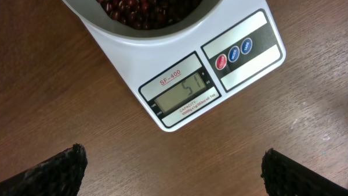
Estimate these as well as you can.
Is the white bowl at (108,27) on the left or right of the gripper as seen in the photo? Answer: left
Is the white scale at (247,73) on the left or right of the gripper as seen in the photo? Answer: right
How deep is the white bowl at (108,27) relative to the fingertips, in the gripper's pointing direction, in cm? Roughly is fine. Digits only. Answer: 6
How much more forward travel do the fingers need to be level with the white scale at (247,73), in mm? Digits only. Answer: 111
